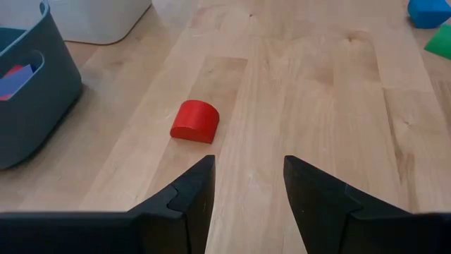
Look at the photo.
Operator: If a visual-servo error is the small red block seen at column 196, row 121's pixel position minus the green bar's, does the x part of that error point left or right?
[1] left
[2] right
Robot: 1
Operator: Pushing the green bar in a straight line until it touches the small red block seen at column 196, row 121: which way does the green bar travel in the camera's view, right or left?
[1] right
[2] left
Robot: 2
